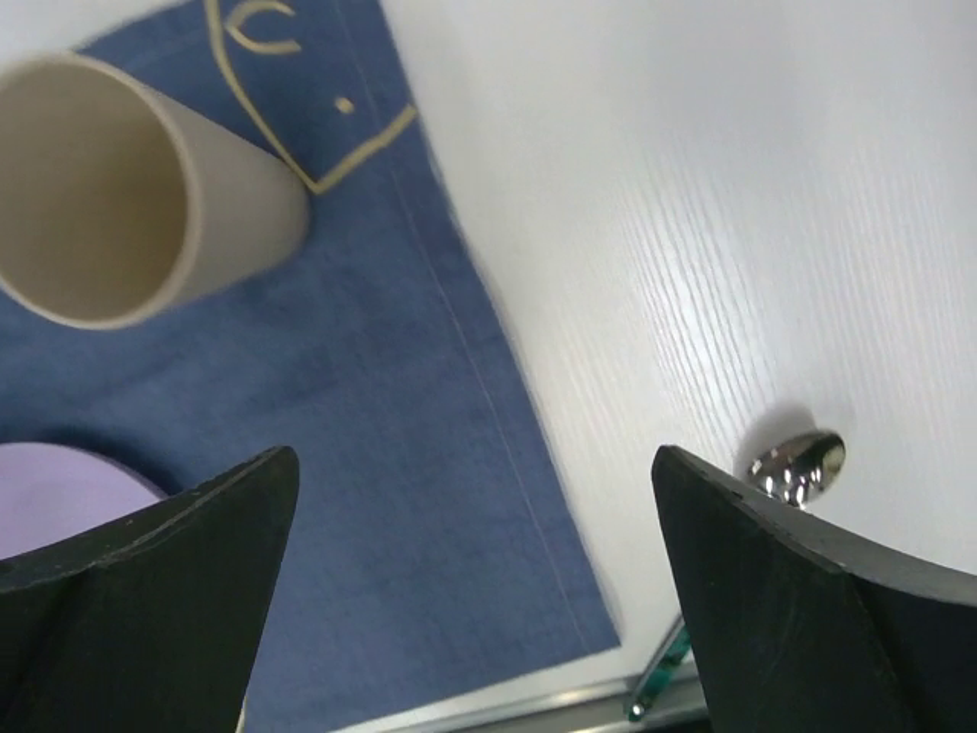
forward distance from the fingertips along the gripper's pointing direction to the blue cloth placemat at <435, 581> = 5.2 centimeters
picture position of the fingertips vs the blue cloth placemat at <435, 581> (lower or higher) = higher
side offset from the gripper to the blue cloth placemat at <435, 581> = 2.7 centimeters left
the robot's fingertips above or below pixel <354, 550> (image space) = above
